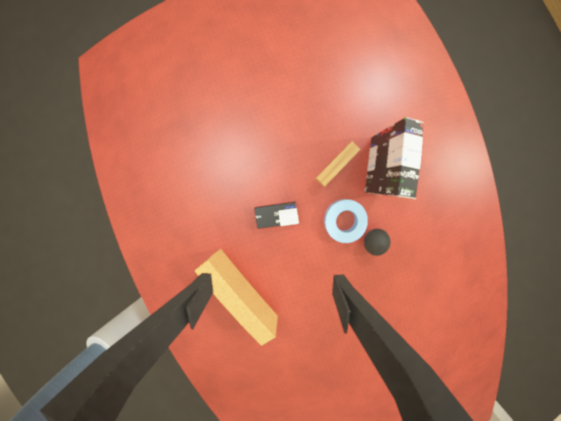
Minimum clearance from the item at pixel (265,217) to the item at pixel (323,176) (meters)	0.043 m
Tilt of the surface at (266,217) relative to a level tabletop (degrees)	0°
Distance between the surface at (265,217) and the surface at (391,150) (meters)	0.187 m
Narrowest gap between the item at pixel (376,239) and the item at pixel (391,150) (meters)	0.047 m
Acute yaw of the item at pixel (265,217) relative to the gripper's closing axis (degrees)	8°
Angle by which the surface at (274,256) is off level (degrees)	0°
